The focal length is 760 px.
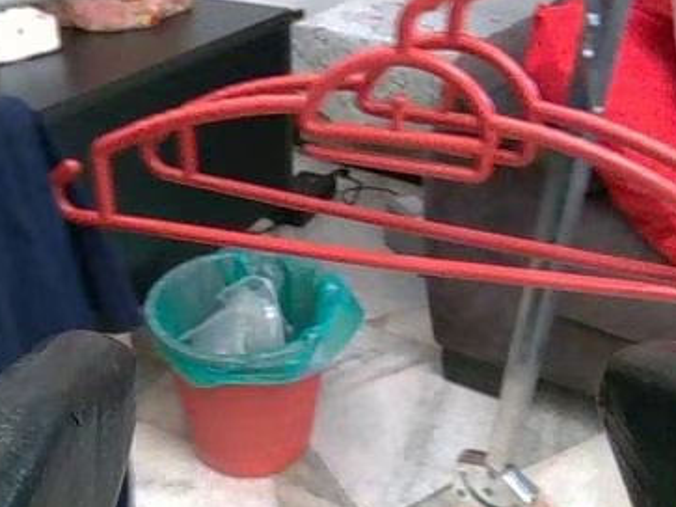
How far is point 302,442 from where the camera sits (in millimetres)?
1061

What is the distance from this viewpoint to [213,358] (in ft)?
2.926

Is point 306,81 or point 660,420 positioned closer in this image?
point 660,420

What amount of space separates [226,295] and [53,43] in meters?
0.395

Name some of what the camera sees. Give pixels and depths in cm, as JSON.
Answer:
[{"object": "teal liner", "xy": [252, 351], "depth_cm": 96.1}]

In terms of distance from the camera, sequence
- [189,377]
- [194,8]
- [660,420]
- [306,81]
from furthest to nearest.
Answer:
1. [194,8]
2. [189,377]
3. [306,81]
4. [660,420]

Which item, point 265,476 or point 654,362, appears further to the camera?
point 265,476

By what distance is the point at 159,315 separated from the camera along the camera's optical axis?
97.8cm

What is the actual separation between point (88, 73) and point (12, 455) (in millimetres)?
940

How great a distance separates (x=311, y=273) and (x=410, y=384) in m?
0.304

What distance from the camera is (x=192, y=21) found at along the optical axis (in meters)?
1.118

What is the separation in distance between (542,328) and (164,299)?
544 mm

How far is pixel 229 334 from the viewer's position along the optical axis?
3.193ft

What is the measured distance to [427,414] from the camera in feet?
3.819

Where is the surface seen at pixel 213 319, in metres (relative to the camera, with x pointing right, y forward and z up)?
(-0.167, 1.003, -0.090)

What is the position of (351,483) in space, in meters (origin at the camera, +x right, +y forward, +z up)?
(0.019, 1.044, -0.327)

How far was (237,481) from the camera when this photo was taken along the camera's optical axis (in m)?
1.040

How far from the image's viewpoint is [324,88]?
1.128ft
